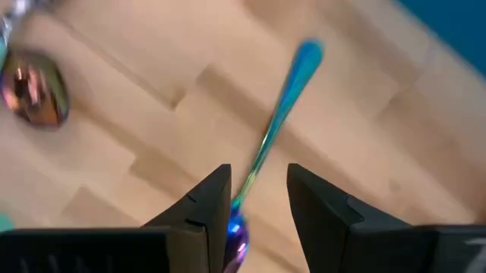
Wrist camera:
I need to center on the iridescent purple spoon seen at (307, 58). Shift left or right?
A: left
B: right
B: right
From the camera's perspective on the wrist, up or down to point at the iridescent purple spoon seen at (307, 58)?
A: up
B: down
A: up
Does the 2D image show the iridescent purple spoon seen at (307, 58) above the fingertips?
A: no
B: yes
B: yes
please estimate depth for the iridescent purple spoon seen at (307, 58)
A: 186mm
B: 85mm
A: 186mm
